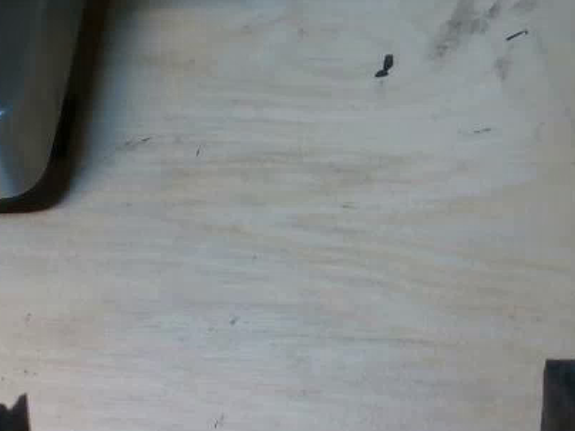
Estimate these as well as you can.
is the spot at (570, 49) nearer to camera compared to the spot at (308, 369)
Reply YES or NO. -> NO
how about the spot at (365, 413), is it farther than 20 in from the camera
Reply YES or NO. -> NO
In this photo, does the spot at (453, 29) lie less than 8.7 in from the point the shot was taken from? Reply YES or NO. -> NO
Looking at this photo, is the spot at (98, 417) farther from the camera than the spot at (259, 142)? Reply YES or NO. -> NO
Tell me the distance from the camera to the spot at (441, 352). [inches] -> 11.6 in, roughly.
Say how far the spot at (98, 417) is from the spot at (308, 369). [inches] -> Straight line: 2.9 in.
